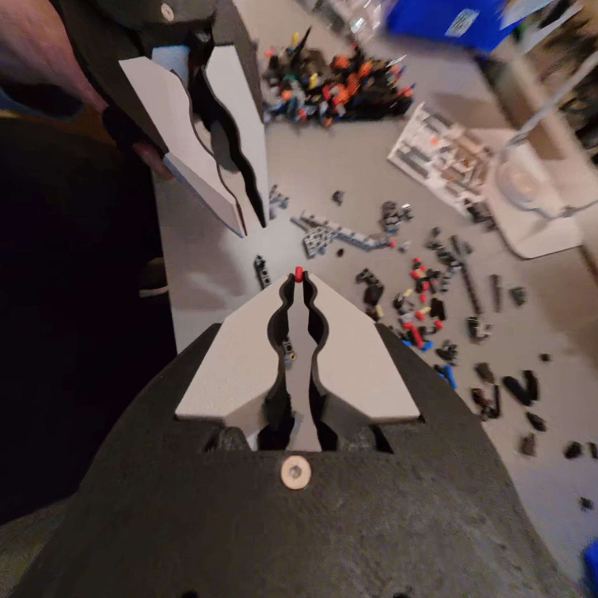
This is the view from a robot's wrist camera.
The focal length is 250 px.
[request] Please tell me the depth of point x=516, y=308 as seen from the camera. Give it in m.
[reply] 0.318 meters
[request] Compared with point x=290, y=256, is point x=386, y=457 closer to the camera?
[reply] Yes
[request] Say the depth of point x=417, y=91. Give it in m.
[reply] 0.403 meters
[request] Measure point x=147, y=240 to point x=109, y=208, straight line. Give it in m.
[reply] 0.055 meters
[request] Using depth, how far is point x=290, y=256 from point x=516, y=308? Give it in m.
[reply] 0.298 meters
